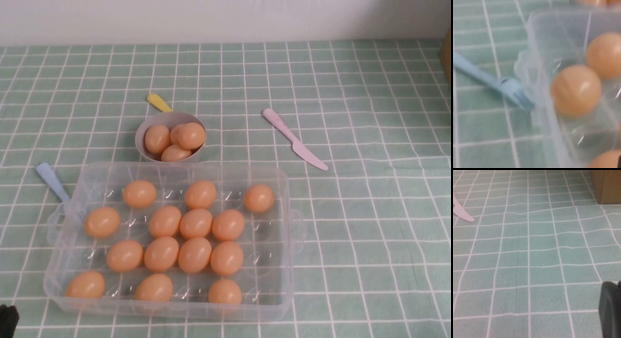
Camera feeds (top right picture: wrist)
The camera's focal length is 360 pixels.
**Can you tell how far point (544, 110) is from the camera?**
It's 10.2 in away.

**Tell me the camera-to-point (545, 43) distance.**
It's 15.5 in away.

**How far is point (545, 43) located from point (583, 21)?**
Best guess: 1.8 in.

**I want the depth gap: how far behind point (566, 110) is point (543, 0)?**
My estimate is 9.2 in.

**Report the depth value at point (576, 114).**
Depth: 12.1 in.

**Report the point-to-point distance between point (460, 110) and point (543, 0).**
10.5 in or so.

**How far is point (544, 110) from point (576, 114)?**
They're about 2.3 in apart.

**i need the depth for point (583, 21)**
14.9 in or so.

